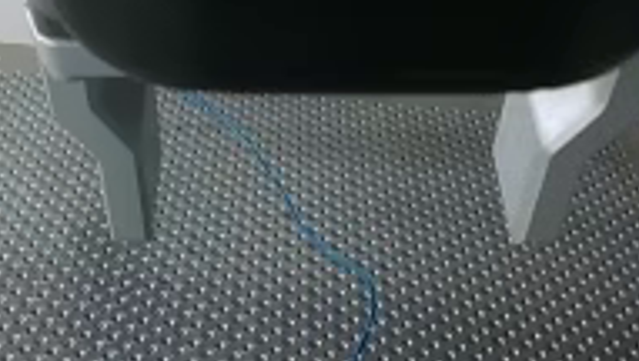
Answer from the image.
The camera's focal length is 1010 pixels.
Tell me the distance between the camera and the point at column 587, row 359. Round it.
Depth: 0.78m.

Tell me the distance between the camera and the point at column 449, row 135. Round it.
Depth: 1.03m.

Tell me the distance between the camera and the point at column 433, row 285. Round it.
Depth: 0.83m.

